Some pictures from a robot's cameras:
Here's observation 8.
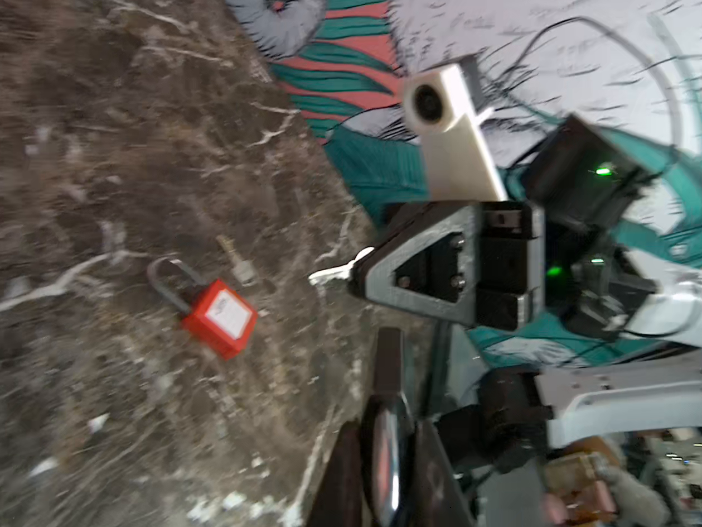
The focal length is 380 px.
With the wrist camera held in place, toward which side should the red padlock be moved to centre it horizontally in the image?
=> right
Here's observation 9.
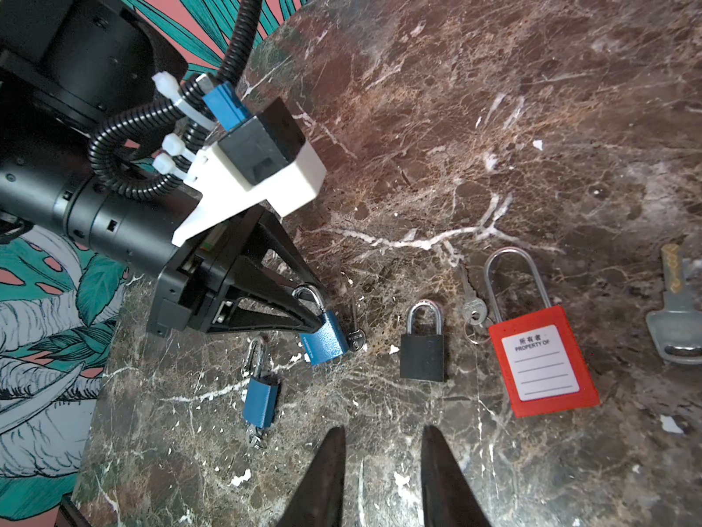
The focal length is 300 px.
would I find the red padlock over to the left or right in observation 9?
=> right
